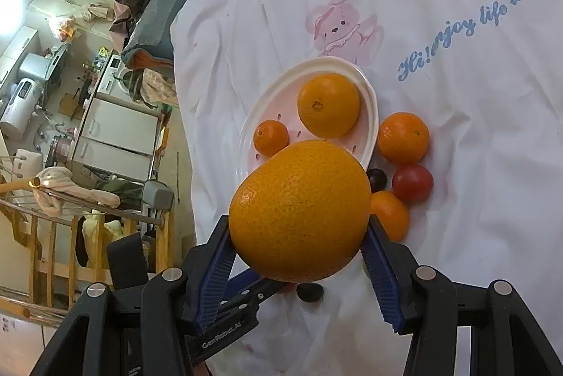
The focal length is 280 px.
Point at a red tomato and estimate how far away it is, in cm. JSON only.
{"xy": [412, 183], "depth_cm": 19.1}
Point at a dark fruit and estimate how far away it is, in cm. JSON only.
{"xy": [377, 177], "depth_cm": 22.4}
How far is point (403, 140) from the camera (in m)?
0.198
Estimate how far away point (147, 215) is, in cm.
203.9
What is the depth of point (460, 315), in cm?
6.2
